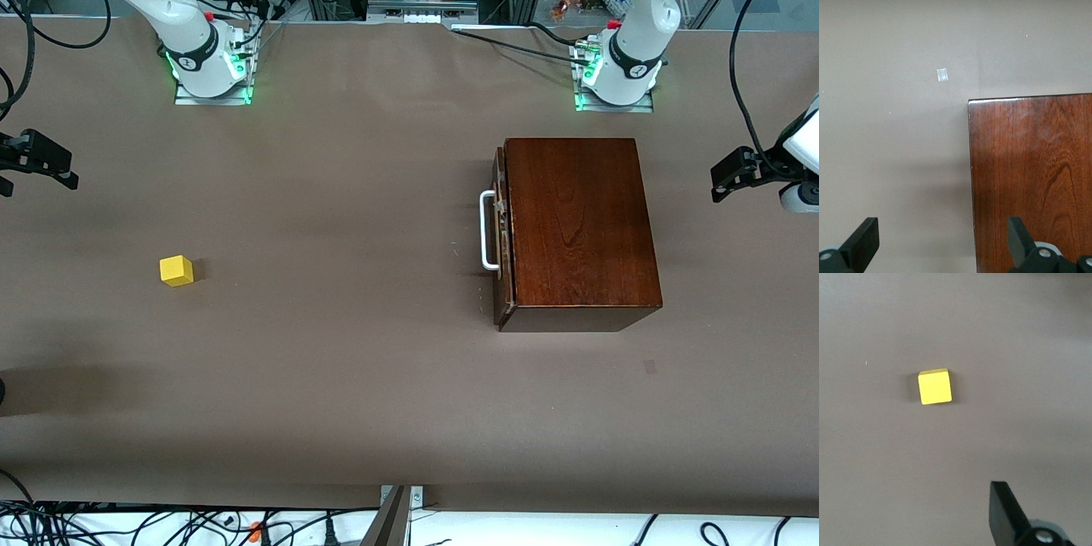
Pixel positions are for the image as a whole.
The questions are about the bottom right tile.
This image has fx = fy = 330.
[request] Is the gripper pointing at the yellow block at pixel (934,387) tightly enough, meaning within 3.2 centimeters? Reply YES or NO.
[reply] NO
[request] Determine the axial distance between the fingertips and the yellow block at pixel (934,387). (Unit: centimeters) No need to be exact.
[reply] 37
